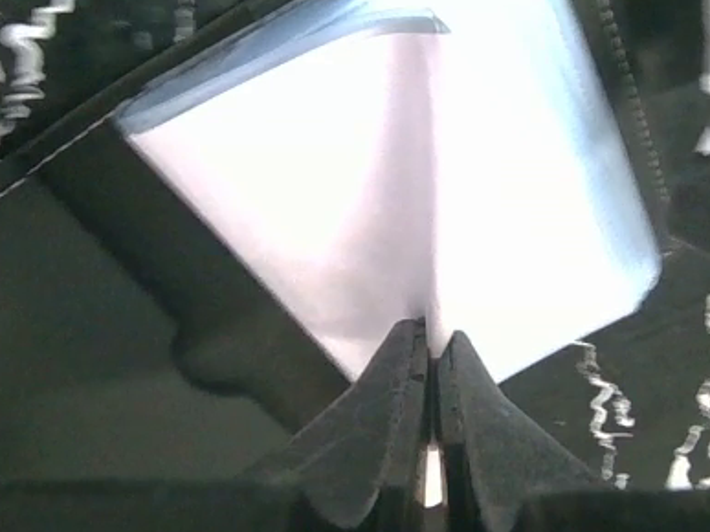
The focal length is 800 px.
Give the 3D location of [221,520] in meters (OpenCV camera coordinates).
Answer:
(-0.005, 0.010, 0.033)

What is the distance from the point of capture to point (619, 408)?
0.22 metres

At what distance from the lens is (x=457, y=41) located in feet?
0.45

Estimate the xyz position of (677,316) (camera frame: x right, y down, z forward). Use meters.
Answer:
(0.087, 0.014, 0.205)

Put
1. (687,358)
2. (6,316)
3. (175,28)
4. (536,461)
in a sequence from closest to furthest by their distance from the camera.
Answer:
(536,461) < (175,28) < (6,316) < (687,358)

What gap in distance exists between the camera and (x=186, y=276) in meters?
0.15

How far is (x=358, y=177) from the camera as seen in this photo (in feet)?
0.48

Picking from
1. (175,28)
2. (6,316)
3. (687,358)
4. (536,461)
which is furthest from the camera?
(687,358)

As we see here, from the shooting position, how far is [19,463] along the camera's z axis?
0.17m

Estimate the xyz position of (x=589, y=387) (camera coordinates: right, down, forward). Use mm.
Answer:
(65, 33, 212)

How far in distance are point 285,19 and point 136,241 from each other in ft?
0.16

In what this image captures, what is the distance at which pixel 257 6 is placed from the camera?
0.426 ft

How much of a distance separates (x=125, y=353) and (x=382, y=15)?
3.24 inches

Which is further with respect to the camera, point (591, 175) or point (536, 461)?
point (591, 175)

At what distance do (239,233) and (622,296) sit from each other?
0.294 feet

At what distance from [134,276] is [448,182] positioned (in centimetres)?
6.1

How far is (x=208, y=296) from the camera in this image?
0.16 metres

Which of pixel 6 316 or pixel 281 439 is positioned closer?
pixel 6 316

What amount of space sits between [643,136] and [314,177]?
7.3 cm

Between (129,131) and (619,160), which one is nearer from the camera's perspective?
(129,131)

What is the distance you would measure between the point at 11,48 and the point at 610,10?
10.3 centimetres

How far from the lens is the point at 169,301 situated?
157 millimetres

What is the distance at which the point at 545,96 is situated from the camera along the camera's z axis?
5.77 inches
